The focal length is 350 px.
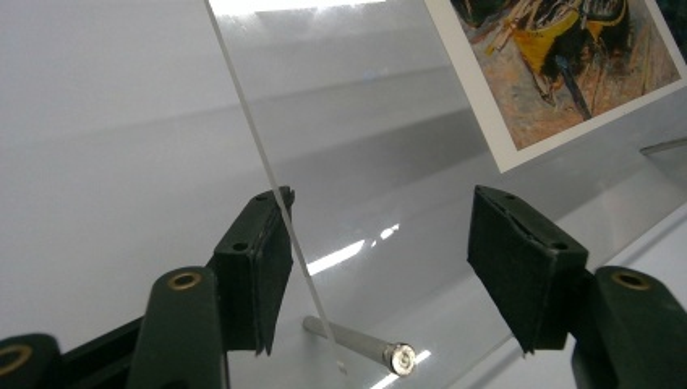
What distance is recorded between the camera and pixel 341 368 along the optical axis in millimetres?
135

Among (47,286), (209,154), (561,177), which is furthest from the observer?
(561,177)

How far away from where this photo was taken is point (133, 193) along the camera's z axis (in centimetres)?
17.5

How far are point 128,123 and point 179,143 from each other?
1.31 inches

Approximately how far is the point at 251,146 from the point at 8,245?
0.387ft

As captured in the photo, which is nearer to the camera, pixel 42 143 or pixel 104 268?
pixel 104 268

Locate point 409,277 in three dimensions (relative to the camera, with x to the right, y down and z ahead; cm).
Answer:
(3.2, 4.1, 17.4)

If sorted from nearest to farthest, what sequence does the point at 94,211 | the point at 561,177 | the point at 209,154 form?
the point at 94,211 < the point at 209,154 < the point at 561,177

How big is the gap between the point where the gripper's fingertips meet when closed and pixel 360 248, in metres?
0.07

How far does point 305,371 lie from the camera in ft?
0.45

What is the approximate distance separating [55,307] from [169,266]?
42 mm

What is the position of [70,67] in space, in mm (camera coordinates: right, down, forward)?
(-178, -83, 227)

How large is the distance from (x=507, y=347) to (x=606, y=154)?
0.20 m

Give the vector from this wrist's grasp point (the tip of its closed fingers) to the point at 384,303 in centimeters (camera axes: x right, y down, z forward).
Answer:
(0.9, 4.3, 4.9)

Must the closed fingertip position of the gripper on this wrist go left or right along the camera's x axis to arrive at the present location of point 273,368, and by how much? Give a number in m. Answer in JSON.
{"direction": "left", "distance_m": 0.037}

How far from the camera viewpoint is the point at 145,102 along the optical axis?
0.22 meters

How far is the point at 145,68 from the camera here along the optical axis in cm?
23.9

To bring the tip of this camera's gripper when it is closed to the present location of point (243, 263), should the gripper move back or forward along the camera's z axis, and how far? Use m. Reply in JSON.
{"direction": "back", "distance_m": 0.040}

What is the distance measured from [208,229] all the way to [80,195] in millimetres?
64

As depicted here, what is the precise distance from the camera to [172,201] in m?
0.18

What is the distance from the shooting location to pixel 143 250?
0.16m

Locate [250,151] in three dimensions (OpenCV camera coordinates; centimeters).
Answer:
(-5.5, -2.6, 20.7)

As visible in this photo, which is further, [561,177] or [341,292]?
[561,177]

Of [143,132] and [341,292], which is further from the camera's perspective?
[143,132]

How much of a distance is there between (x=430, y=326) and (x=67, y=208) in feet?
0.58

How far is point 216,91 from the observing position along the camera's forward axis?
23.8 cm

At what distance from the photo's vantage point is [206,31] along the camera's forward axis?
28.5 centimetres
